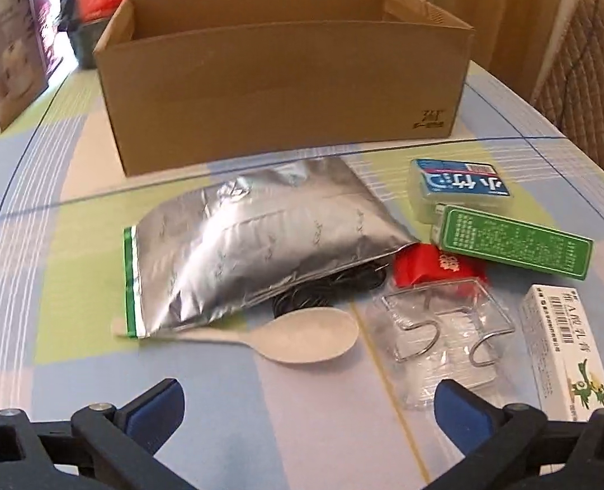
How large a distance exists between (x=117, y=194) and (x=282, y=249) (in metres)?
0.186

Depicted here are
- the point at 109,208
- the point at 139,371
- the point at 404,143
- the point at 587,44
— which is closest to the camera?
the point at 139,371

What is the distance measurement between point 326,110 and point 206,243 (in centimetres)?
19.1

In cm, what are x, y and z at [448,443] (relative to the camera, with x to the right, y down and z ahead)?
(8.2, 11.1, 20.5)

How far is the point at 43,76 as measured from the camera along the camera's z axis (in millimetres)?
496

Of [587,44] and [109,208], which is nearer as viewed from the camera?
[109,208]

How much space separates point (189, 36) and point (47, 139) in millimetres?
252

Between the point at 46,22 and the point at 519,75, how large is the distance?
3.631ft

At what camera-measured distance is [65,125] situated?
1.420ft

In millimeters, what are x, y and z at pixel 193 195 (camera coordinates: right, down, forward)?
(-69, -32, 258)

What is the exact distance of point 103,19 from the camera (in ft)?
1.591

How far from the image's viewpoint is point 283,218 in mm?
254

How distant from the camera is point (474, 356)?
24.5cm

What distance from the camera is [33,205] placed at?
1.097 feet

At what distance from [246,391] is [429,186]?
0.670 feet

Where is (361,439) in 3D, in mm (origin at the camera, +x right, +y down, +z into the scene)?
(32, 106, 208)

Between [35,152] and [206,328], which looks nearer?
[206,328]

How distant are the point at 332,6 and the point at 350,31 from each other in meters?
0.220

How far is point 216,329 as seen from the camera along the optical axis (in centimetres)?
25.0

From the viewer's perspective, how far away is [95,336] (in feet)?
0.807

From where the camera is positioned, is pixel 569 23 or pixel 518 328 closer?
pixel 518 328

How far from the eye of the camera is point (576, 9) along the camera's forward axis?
28.37 inches

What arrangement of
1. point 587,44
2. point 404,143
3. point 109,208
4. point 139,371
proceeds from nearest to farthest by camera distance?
1. point 139,371
2. point 109,208
3. point 404,143
4. point 587,44
